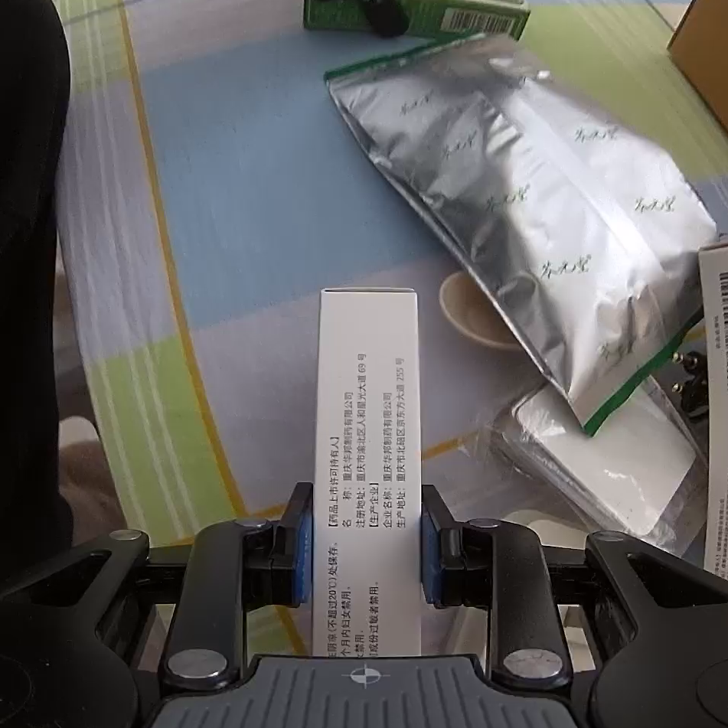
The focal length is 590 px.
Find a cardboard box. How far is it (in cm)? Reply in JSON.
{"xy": [367, 434], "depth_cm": 12.6}
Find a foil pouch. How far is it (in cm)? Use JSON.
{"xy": [572, 220], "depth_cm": 16.3}
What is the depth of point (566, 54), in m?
0.254
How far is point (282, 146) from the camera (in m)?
0.224
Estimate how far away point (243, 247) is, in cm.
20.9
